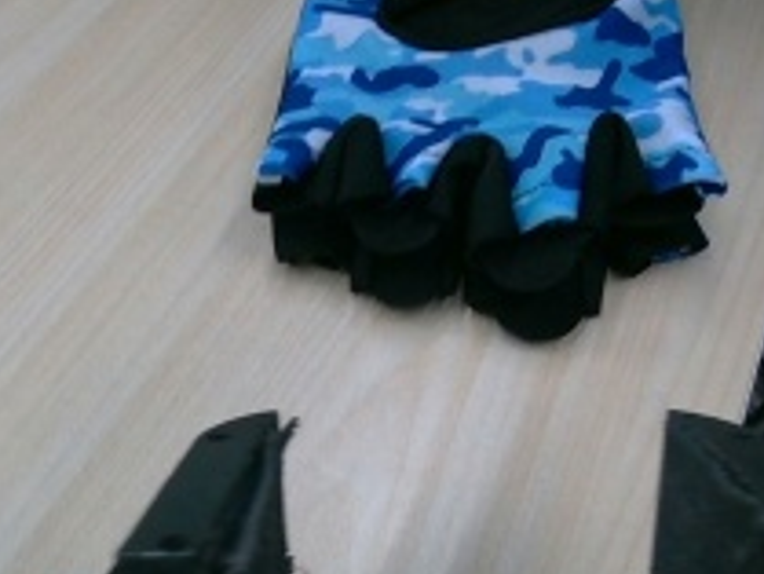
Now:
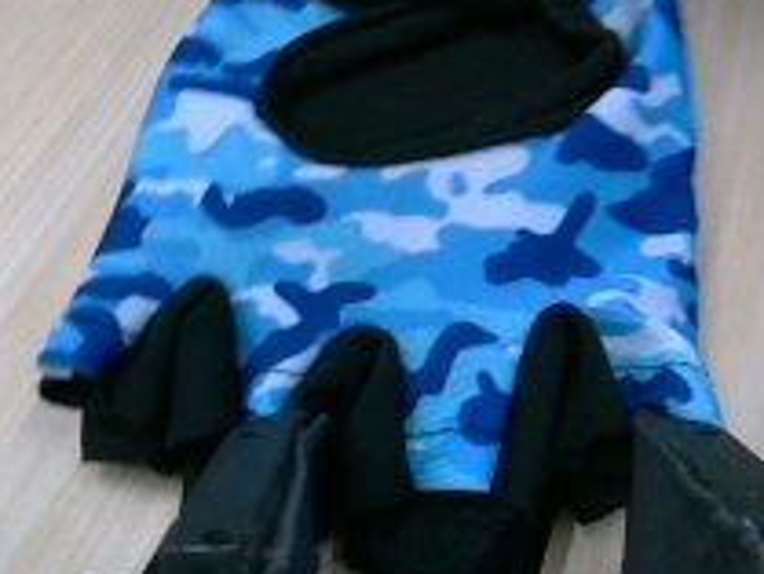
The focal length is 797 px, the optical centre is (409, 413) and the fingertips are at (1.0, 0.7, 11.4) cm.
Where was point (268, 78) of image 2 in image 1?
[381, 6]
